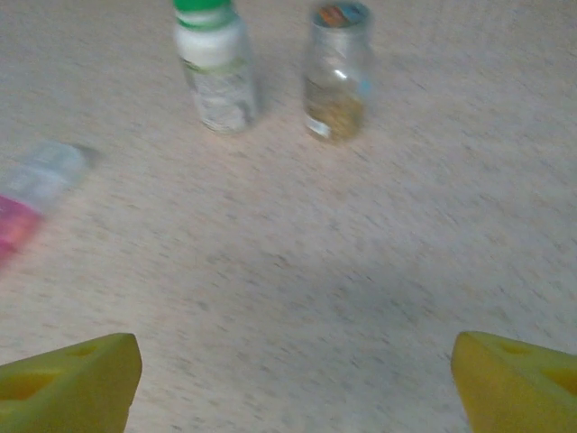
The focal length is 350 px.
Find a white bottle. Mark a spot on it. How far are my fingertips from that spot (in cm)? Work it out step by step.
Where the fingertips would meet: pixel (295, 351), depth ~ 9.3 cm
White bottle: pixel (211, 38), depth ~ 23.4 cm
Forward = object depth - fingertip depth = 23.4 - 9.3 = 14.1 cm
Right of the fingertips ~ -5.4 cm
Down from the fingertips ~ -15.6 cm
Total distance = sqrt(forward**2 + right**2 + down**2) = sqrt(14.1**2 + (-5.4)**2 + (-15.6)**2) = 21.7 cm
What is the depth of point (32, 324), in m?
0.223
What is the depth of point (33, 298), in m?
0.233
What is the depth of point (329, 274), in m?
0.230
